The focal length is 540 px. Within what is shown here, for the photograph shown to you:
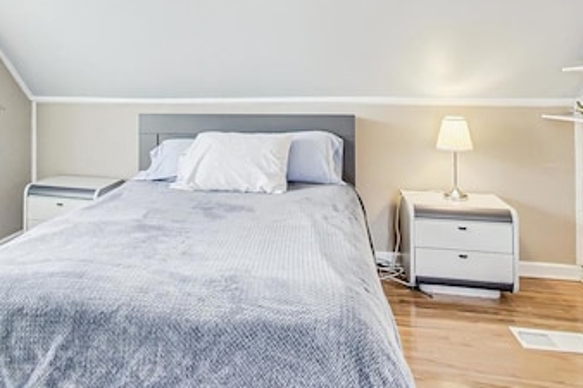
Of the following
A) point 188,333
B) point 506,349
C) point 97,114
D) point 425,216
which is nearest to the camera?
point 188,333

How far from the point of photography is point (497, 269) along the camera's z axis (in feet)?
11.1

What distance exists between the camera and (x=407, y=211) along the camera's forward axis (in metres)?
3.55

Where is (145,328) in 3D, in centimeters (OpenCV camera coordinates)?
(-42, 38, 153)

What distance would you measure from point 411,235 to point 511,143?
3.18 feet

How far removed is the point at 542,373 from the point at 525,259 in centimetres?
139

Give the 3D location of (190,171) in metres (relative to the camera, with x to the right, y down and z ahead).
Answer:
(-0.62, -0.14, 3.26)

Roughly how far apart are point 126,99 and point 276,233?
228 centimetres

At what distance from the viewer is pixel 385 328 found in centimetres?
165

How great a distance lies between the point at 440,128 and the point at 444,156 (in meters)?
0.22

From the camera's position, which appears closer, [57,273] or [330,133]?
[57,273]

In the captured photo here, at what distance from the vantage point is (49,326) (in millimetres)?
1545

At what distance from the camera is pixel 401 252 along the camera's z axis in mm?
3856

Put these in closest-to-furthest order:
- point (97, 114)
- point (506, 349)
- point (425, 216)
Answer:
point (506, 349)
point (425, 216)
point (97, 114)

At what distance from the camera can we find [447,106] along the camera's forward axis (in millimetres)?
3755

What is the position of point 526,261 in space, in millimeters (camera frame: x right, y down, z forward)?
(1515, 425, 3869)

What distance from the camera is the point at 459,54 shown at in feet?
11.3

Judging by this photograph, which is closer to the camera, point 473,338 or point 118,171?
point 473,338

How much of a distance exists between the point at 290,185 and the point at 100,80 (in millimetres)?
1664

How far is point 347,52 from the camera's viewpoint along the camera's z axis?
11.4 ft

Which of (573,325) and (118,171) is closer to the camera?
(573,325)

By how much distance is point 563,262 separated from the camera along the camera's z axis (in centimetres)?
384

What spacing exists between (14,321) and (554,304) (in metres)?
2.96
